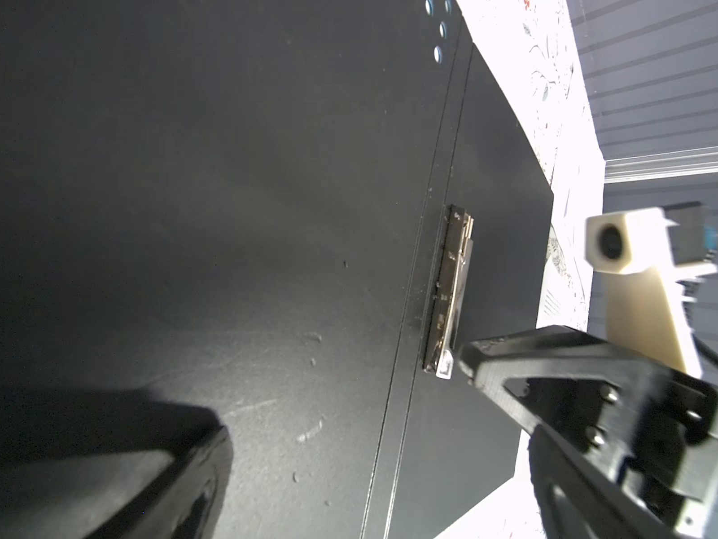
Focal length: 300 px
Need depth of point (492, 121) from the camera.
22.7 centimetres
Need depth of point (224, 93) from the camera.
9.2 centimetres
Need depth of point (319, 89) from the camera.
11.4 centimetres
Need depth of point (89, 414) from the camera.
7.6 centimetres
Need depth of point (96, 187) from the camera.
7.4 centimetres
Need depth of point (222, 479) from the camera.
9.3 centimetres
